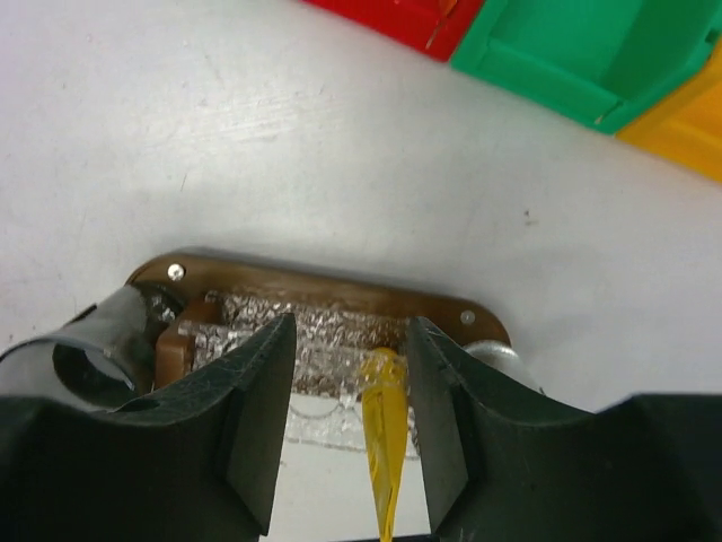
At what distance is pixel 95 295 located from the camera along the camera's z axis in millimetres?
364

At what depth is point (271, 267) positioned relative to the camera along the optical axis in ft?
1.108

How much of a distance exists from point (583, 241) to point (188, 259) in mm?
304

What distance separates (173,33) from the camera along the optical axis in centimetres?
30.1

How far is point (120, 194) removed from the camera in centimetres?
33.7

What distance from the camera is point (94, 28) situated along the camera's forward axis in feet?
0.985

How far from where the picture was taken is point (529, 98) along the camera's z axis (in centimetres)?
28.6

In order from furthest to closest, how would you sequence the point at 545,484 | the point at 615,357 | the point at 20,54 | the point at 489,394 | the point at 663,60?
the point at 615,357
the point at 20,54
the point at 663,60
the point at 489,394
the point at 545,484

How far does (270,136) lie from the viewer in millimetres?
323

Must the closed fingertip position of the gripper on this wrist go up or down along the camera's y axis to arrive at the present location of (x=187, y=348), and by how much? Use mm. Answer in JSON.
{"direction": "down", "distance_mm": 29}

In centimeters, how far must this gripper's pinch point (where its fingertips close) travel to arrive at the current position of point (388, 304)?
19.2

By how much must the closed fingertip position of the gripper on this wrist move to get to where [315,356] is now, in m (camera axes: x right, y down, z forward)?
(-0.024, 0.036, 0.131)

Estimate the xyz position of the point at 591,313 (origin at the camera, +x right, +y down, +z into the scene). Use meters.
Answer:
(0.195, 0.037, 0.368)

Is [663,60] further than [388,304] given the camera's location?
No

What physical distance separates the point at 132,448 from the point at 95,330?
237mm

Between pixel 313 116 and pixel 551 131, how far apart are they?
0.173m

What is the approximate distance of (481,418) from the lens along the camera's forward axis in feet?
0.218

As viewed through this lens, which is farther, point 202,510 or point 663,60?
point 663,60

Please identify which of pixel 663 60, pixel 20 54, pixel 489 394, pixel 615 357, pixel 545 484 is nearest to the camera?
pixel 545 484

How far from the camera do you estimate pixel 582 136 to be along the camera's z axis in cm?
32.2

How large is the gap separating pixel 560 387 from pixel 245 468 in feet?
1.230

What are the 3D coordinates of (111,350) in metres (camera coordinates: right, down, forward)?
(-0.132, 0.043, 0.235)

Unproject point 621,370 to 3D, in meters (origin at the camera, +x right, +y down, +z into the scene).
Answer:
(0.231, 0.089, 0.387)

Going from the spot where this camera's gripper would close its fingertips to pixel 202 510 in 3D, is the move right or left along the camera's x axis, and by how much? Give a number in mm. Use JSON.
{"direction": "left", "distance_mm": 20}

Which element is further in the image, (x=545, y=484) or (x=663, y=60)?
(x=663, y=60)

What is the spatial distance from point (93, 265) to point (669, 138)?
428 millimetres

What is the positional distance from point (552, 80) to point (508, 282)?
0.156m
